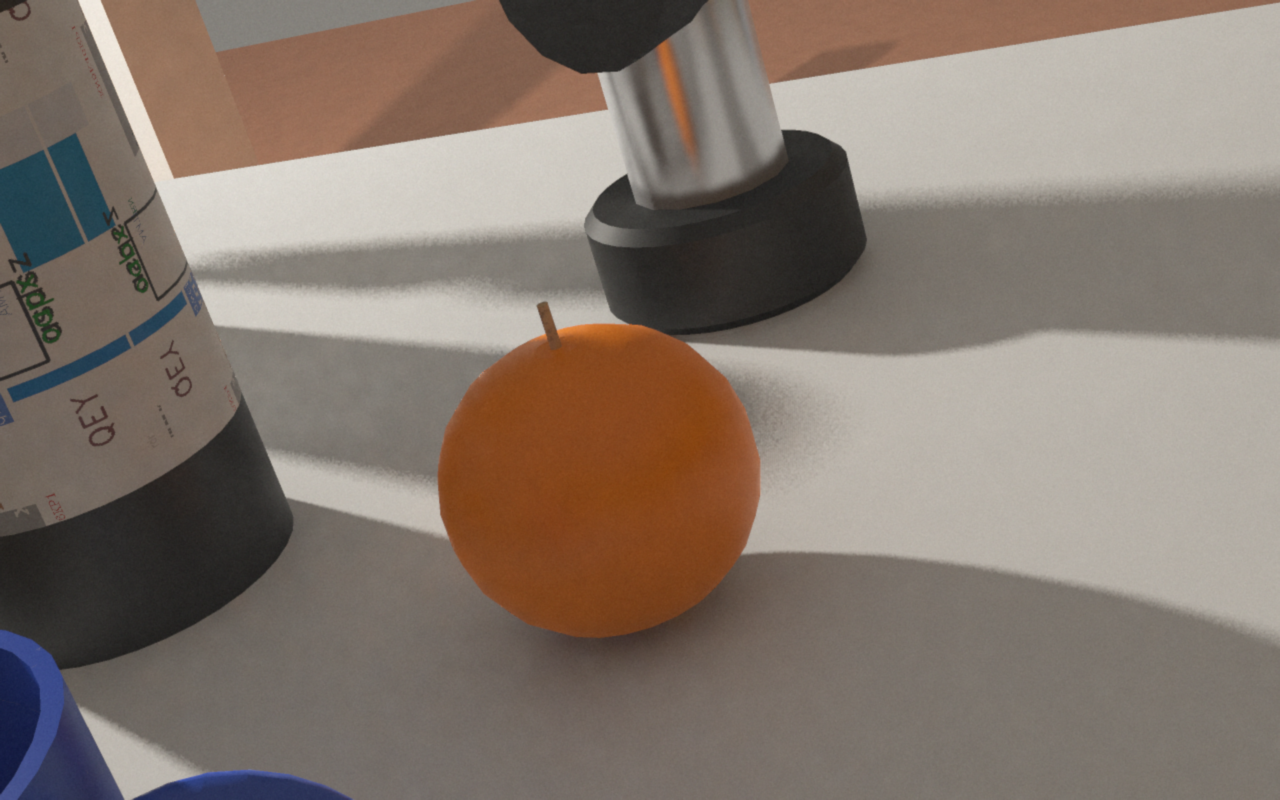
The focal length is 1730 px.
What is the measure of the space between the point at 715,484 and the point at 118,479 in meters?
0.158

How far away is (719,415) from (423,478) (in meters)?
0.146

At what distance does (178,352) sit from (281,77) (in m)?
4.891

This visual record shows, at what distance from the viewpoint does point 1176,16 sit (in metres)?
3.271

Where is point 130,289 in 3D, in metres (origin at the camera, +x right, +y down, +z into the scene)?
(-0.123, -0.027, 0.417)

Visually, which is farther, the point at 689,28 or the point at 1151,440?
the point at 689,28

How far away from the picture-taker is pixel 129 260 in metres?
0.417

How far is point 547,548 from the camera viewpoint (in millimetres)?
346

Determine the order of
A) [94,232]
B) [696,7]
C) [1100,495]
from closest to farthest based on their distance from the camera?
[1100,495], [94,232], [696,7]

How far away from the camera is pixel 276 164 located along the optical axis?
850 millimetres

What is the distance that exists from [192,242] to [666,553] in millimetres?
474

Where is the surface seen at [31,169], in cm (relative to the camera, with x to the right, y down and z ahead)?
(-13.9, -5.3, 39.5)

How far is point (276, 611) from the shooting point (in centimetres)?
43.4

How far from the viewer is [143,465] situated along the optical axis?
0.424 meters

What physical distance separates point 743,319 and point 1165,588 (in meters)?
0.193

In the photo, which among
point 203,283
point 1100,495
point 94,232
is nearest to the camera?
point 1100,495

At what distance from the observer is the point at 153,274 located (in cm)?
42.5

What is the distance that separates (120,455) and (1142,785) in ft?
0.827

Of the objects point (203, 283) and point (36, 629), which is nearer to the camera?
point (36, 629)

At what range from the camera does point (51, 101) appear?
398 millimetres

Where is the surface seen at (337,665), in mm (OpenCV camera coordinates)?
(-70, 62, 402)

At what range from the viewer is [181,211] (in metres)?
0.819
